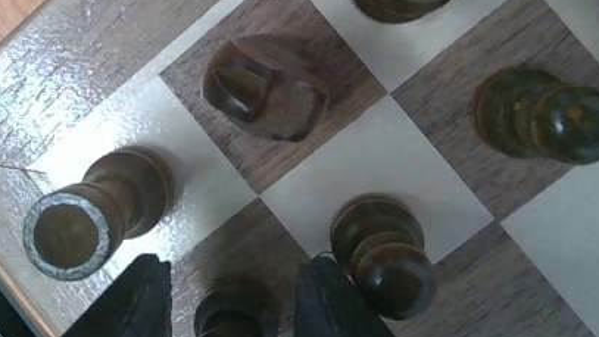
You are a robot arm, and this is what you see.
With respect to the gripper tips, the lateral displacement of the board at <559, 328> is 0.057m to the right.
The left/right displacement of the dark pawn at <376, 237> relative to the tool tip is 0.021m to the right.
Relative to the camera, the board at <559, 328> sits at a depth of 0.102m.
